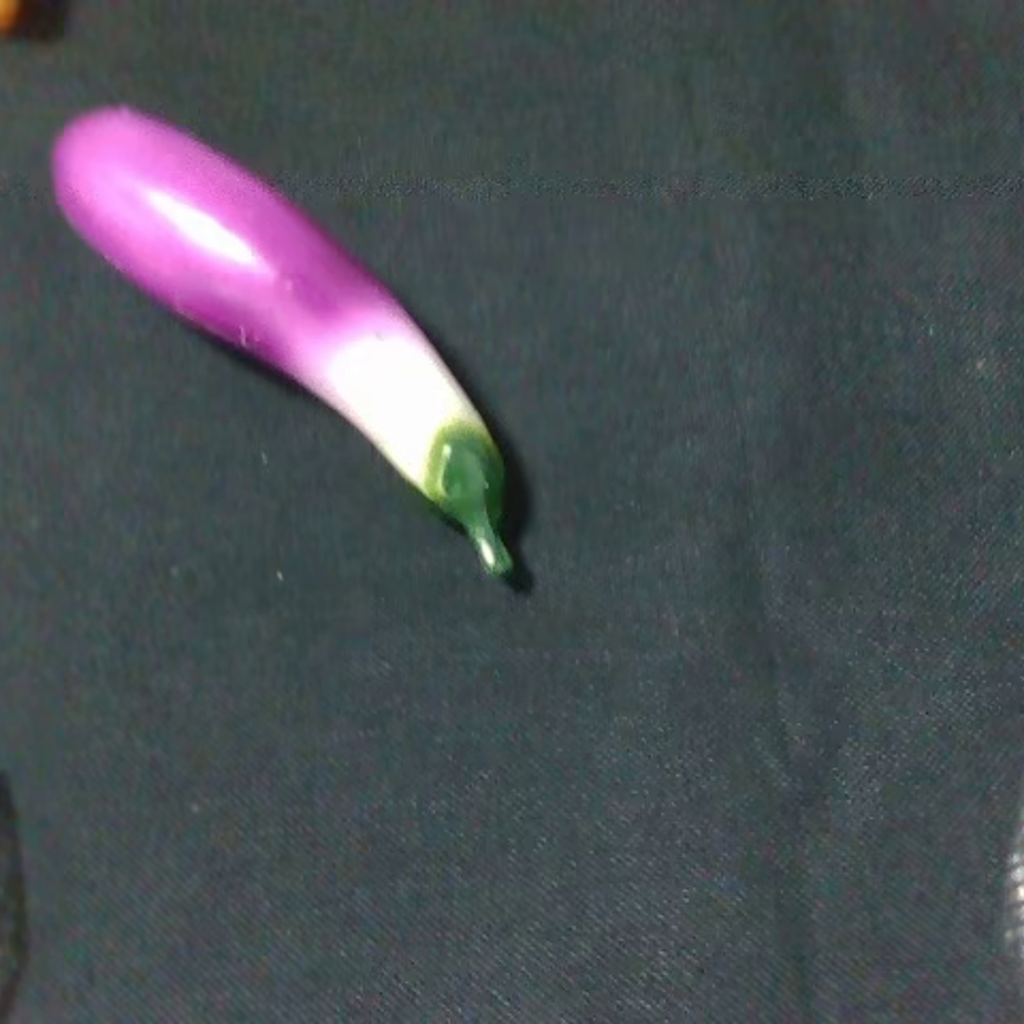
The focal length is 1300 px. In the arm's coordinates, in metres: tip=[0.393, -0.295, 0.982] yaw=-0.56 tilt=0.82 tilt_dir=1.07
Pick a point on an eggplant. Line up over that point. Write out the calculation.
Eggplant: pixel (252, 265)
Going straight down, the gripper lands at: (517, 1007)
Error right in the image ~ -0.071 m
Error up in the image ~ 0.195 m
Image right, in the arm's axes = (cos(yaw), sin(yaw)) = (cos(-0.56), sin(-0.56)) = (0.847, -0.531)
Image up, in the arm's axes = (-sin(yaw), cos(yaw)) = (0.531, 0.847)
Move = error right * image right + error up * image up = -0.071 * (0.847, -0.531) + 0.195 * (0.531, 0.847) = (0.043, 0.203) m
Goal = tip + move = (0.393, -0.295) + (0.043, 0.203) = (0.436, -0.092) m
Length of the move = sqrt(0.043**2 + 0.203**2) = 0.208 m
Lined up to begin with (within 0.02 m)? 0.208 >= 0.02, so no
